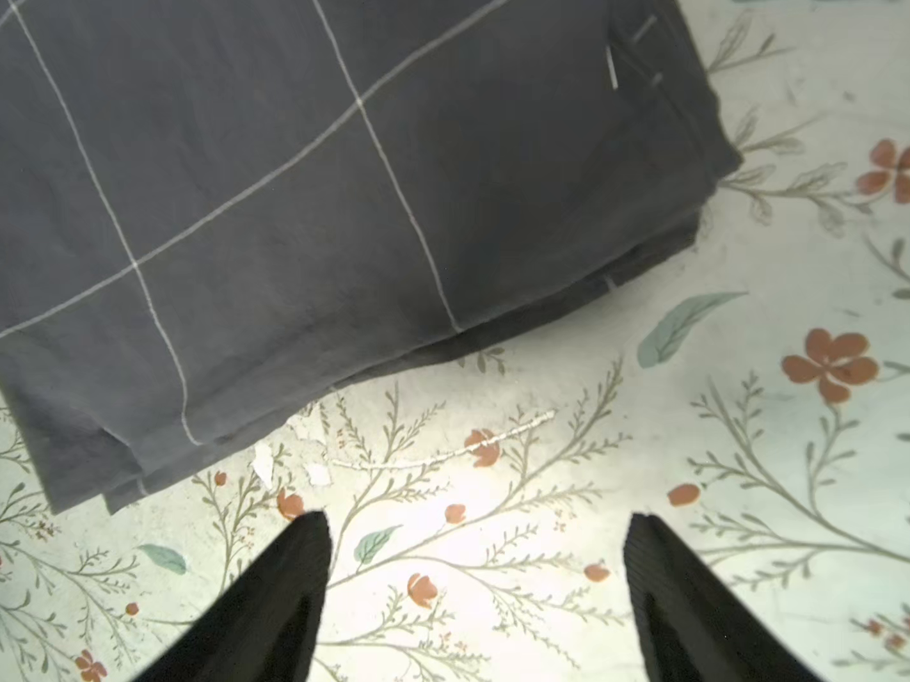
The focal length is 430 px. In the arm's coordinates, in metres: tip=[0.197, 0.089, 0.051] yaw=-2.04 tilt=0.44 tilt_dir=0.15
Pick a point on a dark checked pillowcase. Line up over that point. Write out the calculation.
Dark checked pillowcase: at (288, 153)
Going straight down, the gripper lands at: (520, 449)
Gap right in the picture: about -0.062 m
Gap up in the picture: about 0.083 m
Picture right, in the arm's axes = (cos(yaw), sin(yaw)) = (cos(-2.04), sin(-2.04)) = (-0.452, -0.892)
Picture up, in the arm's axes = (-sin(yaw), cos(yaw)) = (0.892, -0.452)
Move = gap right * picture right + gap up * picture up = -0.062 * (-0.452, -0.892) + 0.083 * (0.892, -0.452) = (0.102, 0.018) m
Goal = tip + move = (0.197, 0.089) + (0.102, 0.018) = (0.299, 0.107) m
Distance to move = sqrt(0.102^2 + 0.018^2) = 0.104 m
Lined up before moving (within 0.02 m)? 0.104 >= 0.02, so no
